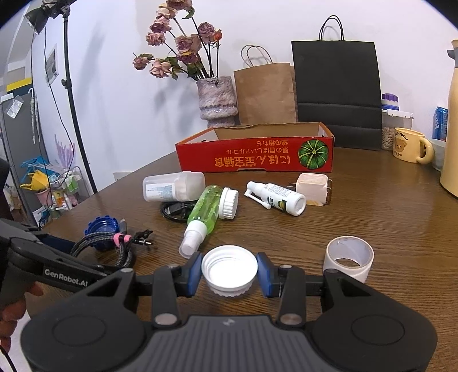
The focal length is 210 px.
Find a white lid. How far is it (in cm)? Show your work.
Pixel: (228, 203)
Opposite edges: (225, 219), (231, 189)
Apparent span = sqrt((231 - 225)**2 + (219 - 189)**2) = 31 px
True span ~ 3.8 cm
Depth = focal length * true span / apparent span = 210 * 3.8 / 31 = 25.7 cm
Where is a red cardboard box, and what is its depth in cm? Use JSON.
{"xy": [255, 159], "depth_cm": 41.2}
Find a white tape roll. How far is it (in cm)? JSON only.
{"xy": [348, 257], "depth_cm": 17.7}
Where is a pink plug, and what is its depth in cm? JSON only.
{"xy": [313, 187], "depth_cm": 26.9}
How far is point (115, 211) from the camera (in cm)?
35.7
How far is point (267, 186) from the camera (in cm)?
29.1
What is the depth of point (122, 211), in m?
0.355
